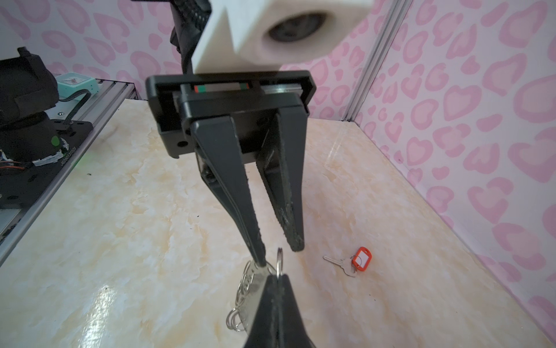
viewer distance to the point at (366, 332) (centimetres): 24.5
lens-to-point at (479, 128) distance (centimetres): 39.7
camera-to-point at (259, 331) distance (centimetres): 6.2
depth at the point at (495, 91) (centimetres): 37.6
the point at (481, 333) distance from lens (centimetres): 27.2
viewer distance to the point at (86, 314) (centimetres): 20.3
